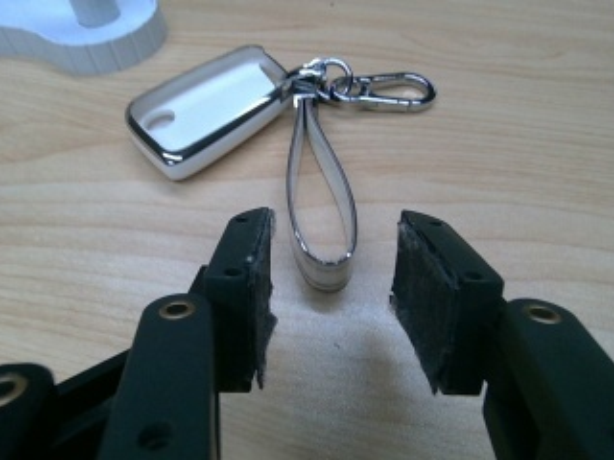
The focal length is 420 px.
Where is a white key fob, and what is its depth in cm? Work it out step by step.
Pixel: (194, 115)
Endpoints: (141, 149), (282, 68)
Apparent size = √((282 − 141)² + (149 − 68)²) = 163 px
True size ≈ 6.7 cm
Depth = focal length × true size ÷ apparent size = 420 × 6.7 ÷ 163 = 17.3 cm
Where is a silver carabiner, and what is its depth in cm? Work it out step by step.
Pixel: (350, 91)
Endpoints: (327, 92), (436, 92)
Apparent size = 436 − 327 = 109 px
True size ≈ 4.7 cm
Depth = focal length × true size ÷ apparent size = 420 × 4.7 ÷ 109 = 18.1 cm
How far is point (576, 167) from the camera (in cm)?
15.8
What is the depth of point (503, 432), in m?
0.065
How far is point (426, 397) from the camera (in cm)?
11.3
